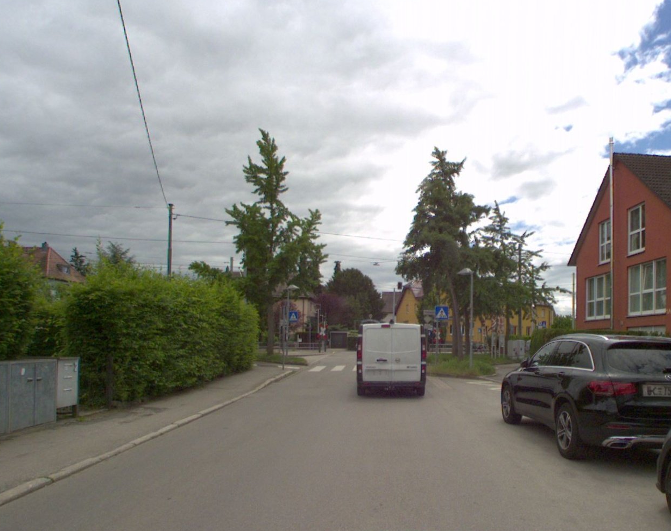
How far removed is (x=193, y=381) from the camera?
591 inches

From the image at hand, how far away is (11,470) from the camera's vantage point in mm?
6345

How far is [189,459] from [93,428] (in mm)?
3183

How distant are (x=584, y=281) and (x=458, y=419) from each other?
20512 millimetres

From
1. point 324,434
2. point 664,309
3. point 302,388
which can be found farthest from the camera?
point 664,309

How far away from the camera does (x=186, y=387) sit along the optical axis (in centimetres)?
1550

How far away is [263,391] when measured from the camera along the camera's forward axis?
15.7m

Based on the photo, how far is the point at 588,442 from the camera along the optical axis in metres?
5.89

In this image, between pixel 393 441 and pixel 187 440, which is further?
pixel 187 440

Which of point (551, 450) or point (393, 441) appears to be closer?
point (551, 450)

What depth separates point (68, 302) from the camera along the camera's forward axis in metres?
11.8

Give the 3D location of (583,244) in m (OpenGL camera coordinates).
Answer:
(13.43, 1.14, -27.01)

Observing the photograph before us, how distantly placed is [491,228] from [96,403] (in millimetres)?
34087

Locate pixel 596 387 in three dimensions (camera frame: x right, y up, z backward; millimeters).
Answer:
(3151, -1429, -5814)

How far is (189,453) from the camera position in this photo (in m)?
7.27

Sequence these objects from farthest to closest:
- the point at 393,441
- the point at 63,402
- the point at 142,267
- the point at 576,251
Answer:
1. the point at 576,251
2. the point at 142,267
3. the point at 63,402
4. the point at 393,441

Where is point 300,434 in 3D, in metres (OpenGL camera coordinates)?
(-0.53, -2.68, -8.24)

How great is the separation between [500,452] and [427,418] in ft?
9.86

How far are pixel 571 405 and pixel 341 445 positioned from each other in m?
3.18

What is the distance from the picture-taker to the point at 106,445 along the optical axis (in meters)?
7.90

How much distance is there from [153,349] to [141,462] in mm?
6703

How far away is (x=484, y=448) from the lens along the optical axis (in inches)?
263

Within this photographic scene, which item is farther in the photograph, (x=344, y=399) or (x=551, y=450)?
(x=344, y=399)
